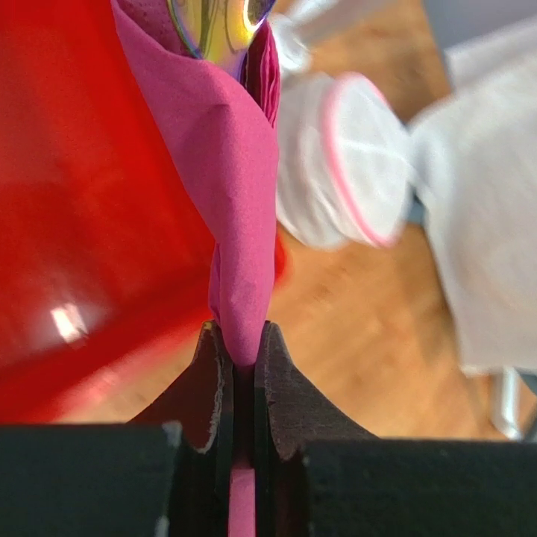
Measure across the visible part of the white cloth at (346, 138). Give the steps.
Actual size ≈ 14.9 cm
Endpoints: (346, 74), (346, 241)
Size in the image = 241 - 74 = 167 px
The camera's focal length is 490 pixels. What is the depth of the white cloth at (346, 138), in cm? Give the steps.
Depth = focal length × actual size / size in the image = 490 × 14.9 / 167 = 43.7 cm
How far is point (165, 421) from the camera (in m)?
0.077
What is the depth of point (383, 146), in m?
0.460
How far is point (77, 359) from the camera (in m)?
0.313
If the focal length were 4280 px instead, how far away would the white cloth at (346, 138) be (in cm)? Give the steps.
Depth = focal length × actual size / size in the image = 4280 × 14.9 / 167 = 381.9 cm
